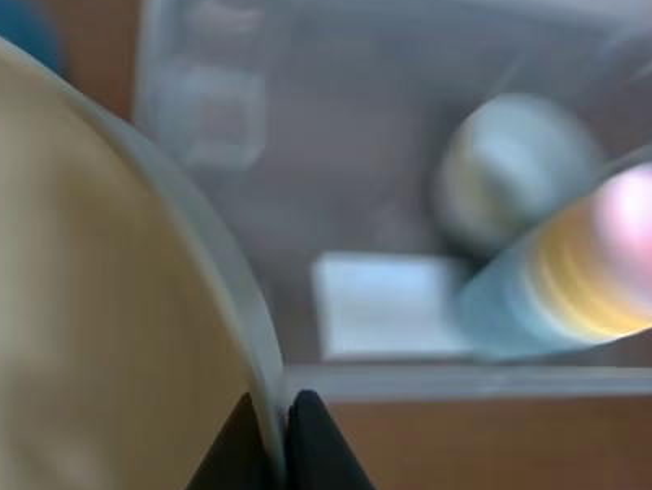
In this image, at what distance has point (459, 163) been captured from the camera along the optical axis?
0.388 m

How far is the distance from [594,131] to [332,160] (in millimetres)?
314

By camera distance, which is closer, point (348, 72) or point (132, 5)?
point (132, 5)

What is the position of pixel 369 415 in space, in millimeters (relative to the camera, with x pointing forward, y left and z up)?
(352, -27, -111)

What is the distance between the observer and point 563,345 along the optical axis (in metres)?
0.321

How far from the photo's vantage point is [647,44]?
68.7 cm

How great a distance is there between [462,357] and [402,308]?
0.055 meters

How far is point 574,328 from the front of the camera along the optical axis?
0.297 meters

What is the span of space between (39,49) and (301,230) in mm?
210

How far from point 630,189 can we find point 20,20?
1.204 feet

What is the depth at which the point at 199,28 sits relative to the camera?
42.9 cm

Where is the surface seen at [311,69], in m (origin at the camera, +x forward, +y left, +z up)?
(0.456, 0.014, 0.153)

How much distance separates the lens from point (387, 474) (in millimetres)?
341

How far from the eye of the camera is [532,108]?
42.9cm

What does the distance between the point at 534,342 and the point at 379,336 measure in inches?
3.84

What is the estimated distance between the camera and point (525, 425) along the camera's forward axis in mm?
396

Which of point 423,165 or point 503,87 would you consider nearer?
point 423,165

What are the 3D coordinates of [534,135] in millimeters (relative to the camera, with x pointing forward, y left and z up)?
(441, -166, 88)

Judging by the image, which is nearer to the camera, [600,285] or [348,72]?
[600,285]

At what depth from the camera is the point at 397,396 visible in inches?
14.33

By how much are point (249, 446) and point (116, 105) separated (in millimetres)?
358

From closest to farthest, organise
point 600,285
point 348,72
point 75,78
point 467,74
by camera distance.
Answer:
point 600,285 < point 75,78 < point 348,72 < point 467,74

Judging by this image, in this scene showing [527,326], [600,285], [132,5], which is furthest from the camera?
[132,5]
